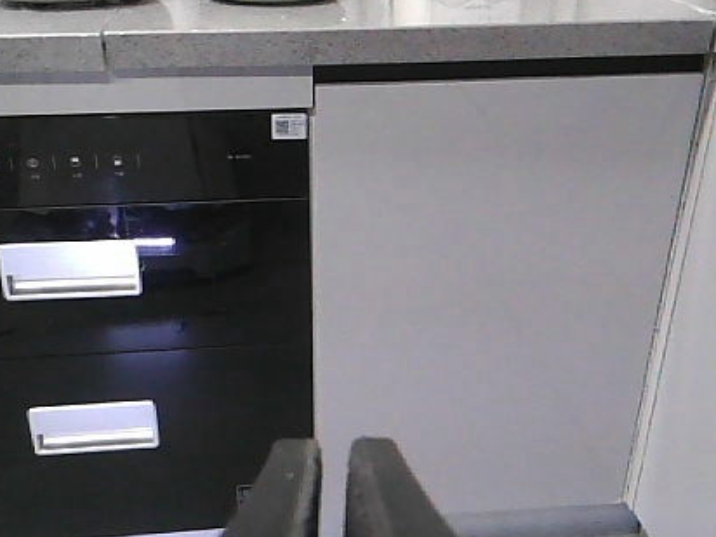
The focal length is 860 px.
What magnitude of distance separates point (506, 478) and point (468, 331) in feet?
0.893

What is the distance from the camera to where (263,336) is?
44.34 inches

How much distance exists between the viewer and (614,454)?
4.208 ft

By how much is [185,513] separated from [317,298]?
0.401 metres

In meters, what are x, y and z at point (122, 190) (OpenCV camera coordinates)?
(-0.276, -0.091, 1.014)

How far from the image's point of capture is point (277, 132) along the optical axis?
1005mm

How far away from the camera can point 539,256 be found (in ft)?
3.655

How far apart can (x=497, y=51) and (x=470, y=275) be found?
28.6 cm

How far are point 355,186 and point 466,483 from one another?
507 mm

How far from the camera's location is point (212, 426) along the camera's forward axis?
3.884 feet

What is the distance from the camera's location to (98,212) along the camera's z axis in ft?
3.356

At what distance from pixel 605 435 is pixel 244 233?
0.609 meters

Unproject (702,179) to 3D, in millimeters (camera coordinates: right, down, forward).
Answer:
(410, -105, 1054)

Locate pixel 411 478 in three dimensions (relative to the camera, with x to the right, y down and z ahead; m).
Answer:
(0.006, 0.025, 0.102)

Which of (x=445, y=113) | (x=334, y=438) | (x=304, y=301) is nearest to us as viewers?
(x=445, y=113)

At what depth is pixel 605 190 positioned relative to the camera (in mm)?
1081

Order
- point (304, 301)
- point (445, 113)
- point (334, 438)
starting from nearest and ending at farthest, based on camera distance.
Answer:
point (445, 113)
point (304, 301)
point (334, 438)

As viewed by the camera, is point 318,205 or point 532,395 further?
point 532,395

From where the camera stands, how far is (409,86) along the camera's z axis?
0.993 metres

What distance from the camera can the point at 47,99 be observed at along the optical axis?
953mm

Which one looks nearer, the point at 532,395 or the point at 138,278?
the point at 138,278

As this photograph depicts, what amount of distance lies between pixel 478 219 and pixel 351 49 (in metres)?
0.267
